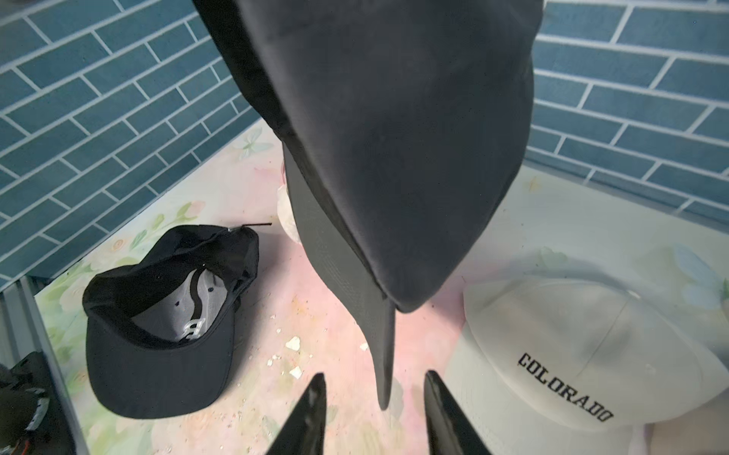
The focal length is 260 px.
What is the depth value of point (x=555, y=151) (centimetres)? 45.7 centimetres from the camera.
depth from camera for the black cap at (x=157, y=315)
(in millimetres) 395 millimetres.
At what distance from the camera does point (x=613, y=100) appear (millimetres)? It's roughly 363 millimetres from the lens.
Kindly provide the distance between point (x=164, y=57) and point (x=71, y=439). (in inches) Around 25.2 inches, point to point.
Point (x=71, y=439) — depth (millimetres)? Its depth is about 344 millimetres.
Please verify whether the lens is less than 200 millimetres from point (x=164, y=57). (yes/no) no
